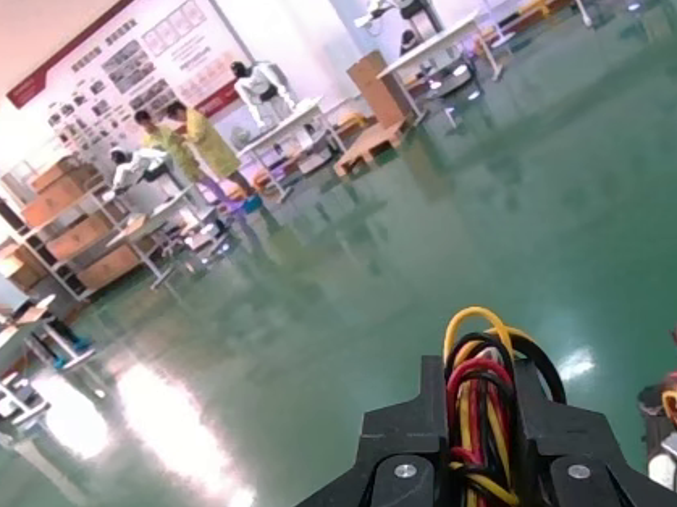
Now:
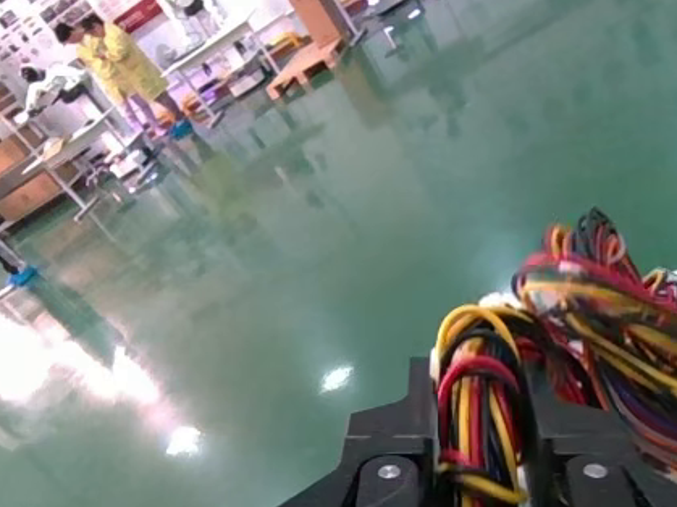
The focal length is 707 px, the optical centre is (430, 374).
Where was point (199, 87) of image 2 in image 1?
[270, 165]
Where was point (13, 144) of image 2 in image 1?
[99, 219]
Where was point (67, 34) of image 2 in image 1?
[152, 120]
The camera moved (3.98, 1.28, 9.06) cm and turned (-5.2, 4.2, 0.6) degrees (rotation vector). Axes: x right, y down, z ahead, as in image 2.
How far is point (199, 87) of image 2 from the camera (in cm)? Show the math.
Match in image 1: (270, 165)
Lens distortion: small
Without the rotation = (270, 165) rotated by (5.2, -4.2, -0.6) degrees = (206, 90)
Disparity in x = 206 - 199 = 7 px, too small to triangulate
Depth ≈ 819.8 cm
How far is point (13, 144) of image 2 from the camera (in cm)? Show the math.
Match in image 1: (99, 219)
Lens distortion: small
Without the rotation = (99, 219) rotated by (5.2, -4.2, -0.6) degrees = (22, 147)
Disparity in x = 22 - 13 = 9 px, too small to triangulate
Depth ≈ 774.6 cm
